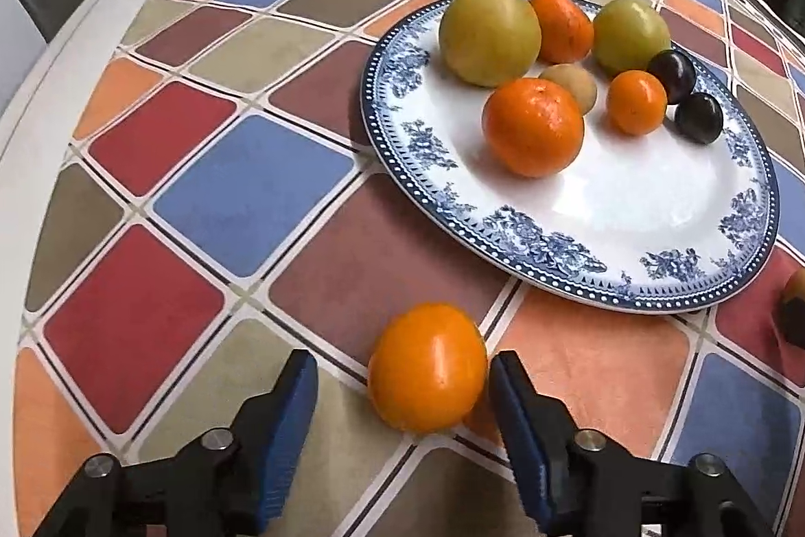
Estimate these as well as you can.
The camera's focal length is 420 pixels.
1. For the tan round fruit @ (569, 76) to have a smaller x coordinate than the orange fruit @ (428, 364), which way must the x-axis increase across the image: left or right?
left
2. Sweeping a sheet leftward across the whole view, which ends up covered first: the tan round fruit @ (569, 76) or the orange fruit @ (428, 364)?
the tan round fruit
3. If the camera faces along -z, as in OpenGL, which would have the smaller z coordinate, the tan round fruit @ (569, 76) or the orange fruit @ (428, 364)?
the tan round fruit
4. If the camera faces along -z, as in OpenGL, which would have the larger z coordinate, the tan round fruit @ (569, 76) or the orange fruit @ (428, 364)?
the orange fruit
